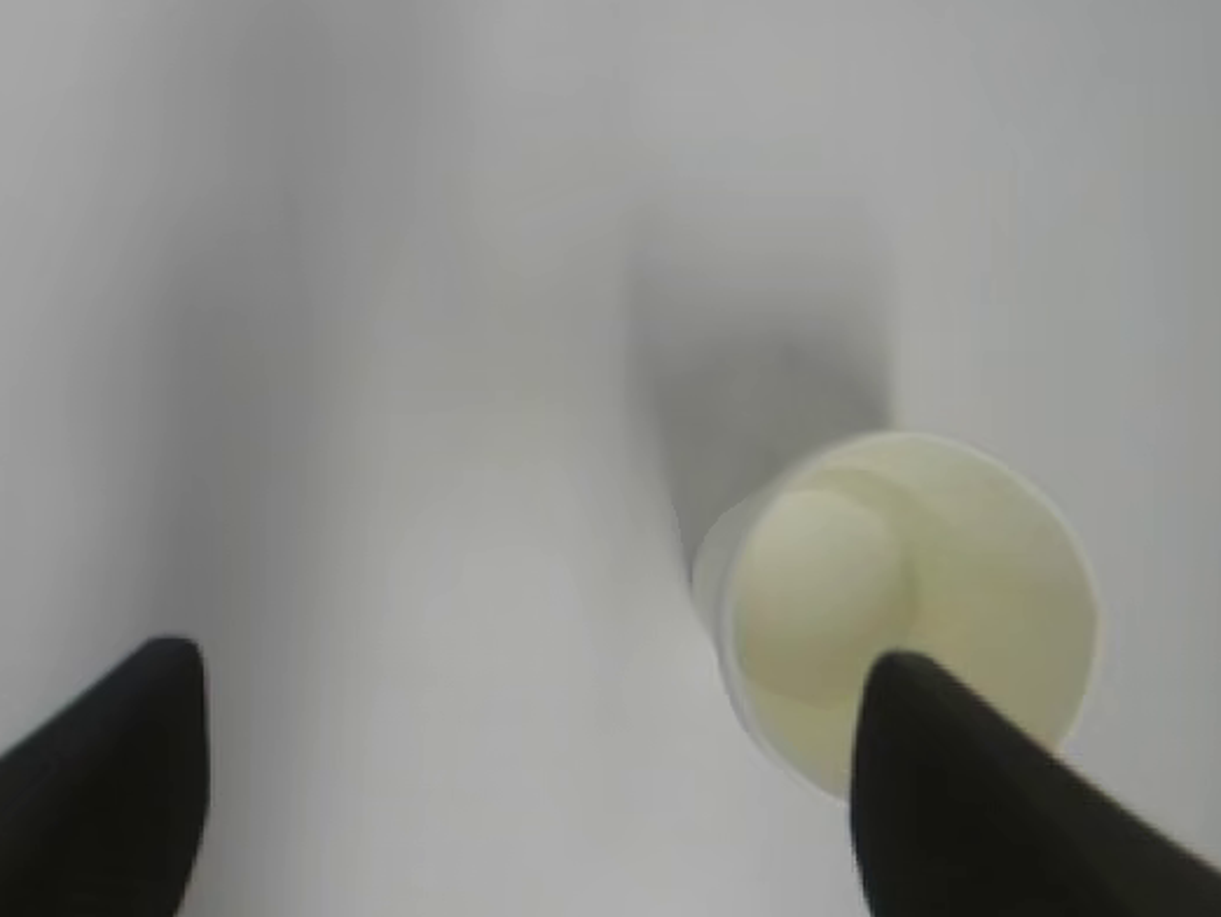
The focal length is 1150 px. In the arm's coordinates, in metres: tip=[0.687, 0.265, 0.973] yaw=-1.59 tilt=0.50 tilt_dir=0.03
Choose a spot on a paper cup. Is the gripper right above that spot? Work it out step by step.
Paper cup: at (908, 616)
Spot straight below the gripper: (550, 603)
Offset right in the image ≈ 0.097 m
Offset up in the image ≈ -0.002 m
Image right, in the arm's axes = (cos(yaw), sin(yaw)) = (cos(-1.59), sin(-1.59)) = (-0.019, -1.000)
Image up, in the arm's axes = (-sin(yaw), cos(yaw)) = (1.000, -0.019)
Move = offset right × image right + offset up × image up = 0.097 × (-0.019, -1.000) + (-0.002) × (1.000, -0.019) = (-0.004, -0.097) m
Target = tip + move = (0.687, 0.265) + (-0.004, -0.097) = (0.683, 0.168) m
Length of the move = √((-0.004)² + (-0.097)²) = 0.097 m
Lined up (within 0.02 m)? 0.097 ≥ 0.02, so no
